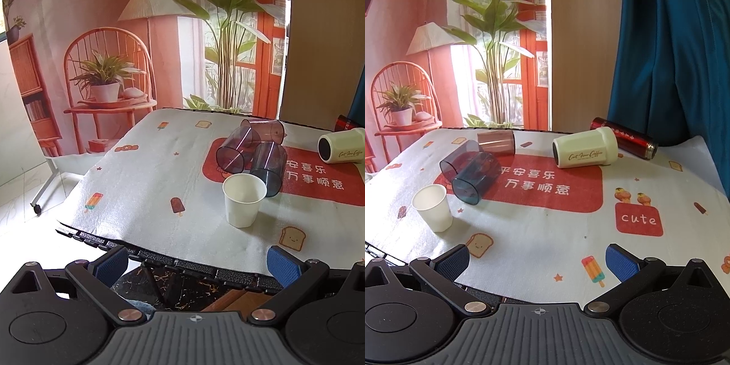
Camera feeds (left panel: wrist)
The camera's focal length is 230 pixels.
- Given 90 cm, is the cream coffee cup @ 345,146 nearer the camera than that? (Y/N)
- Y
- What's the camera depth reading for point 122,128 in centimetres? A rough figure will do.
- 96 cm
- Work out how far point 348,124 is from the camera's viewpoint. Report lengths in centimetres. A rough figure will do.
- 51 cm
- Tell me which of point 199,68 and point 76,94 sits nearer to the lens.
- point 199,68
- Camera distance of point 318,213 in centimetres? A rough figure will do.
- 35 cm
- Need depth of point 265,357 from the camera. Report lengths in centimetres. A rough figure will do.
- 4 cm
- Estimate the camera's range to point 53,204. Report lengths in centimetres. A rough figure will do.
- 113 cm
